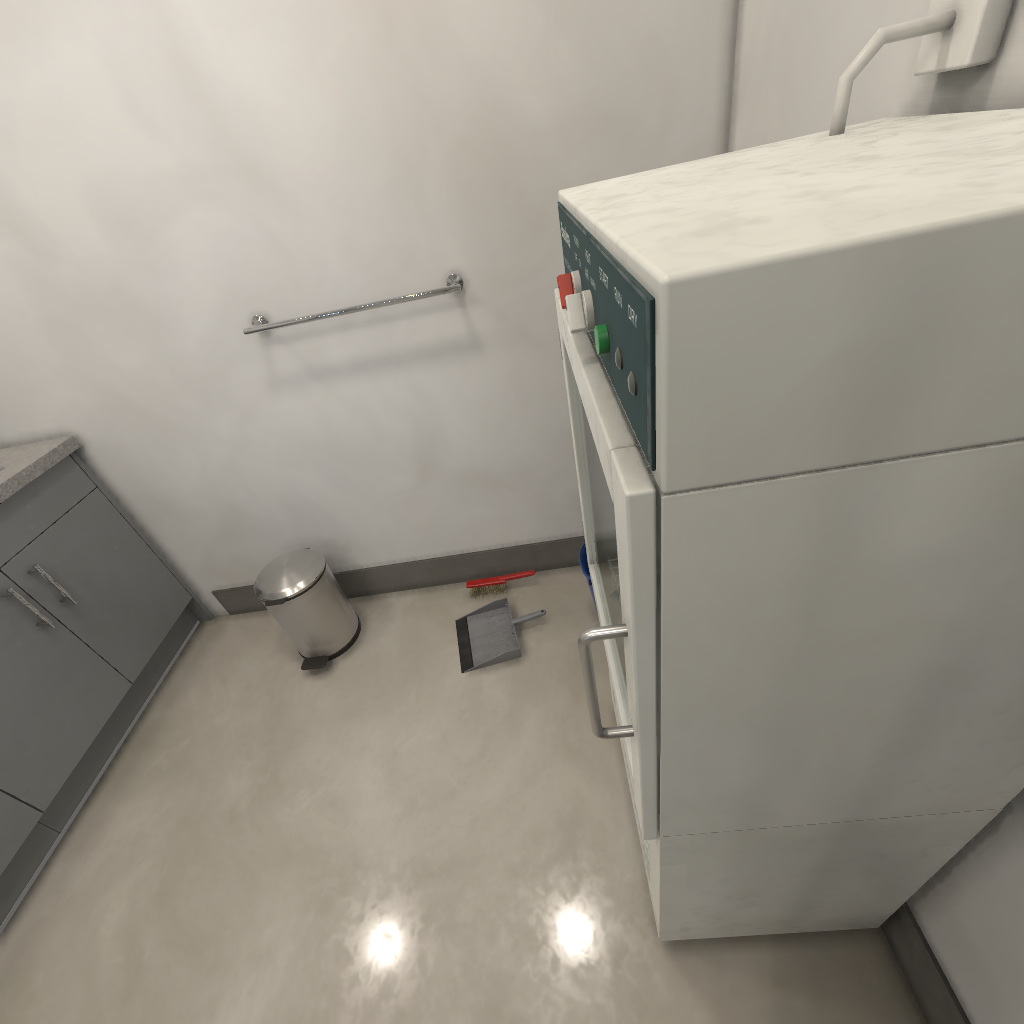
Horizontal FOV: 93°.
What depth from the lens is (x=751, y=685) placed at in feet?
1.424

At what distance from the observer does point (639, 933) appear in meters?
1.044

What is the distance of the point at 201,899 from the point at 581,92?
7.188ft

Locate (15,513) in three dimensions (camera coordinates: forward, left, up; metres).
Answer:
(1.409, 1.460, -0.004)

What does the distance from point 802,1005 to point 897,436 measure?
4.024 feet

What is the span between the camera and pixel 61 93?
3.502 feet

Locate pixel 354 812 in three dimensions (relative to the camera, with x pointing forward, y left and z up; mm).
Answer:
(1355, 445, -850)

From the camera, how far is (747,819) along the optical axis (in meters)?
0.619

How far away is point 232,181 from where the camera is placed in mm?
1169

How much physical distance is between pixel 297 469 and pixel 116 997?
1.411 m

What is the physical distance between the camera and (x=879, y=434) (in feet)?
0.917

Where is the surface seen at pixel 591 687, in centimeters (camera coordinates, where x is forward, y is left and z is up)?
(47.9, -7.9, -17.5)

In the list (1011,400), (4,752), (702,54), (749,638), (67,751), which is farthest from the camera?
(67,751)

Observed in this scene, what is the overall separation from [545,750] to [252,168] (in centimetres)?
170.0

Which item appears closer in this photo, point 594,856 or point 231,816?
point 594,856

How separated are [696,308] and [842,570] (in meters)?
0.234

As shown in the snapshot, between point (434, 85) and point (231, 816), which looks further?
point (231, 816)

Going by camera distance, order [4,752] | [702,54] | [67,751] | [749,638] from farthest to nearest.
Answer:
1. [67,751]
2. [4,752]
3. [702,54]
4. [749,638]

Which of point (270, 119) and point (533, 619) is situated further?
point (533, 619)

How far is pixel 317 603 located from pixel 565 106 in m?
1.587

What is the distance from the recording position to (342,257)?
50.08 inches

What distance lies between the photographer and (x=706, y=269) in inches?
8.92

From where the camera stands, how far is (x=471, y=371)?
1.465 metres
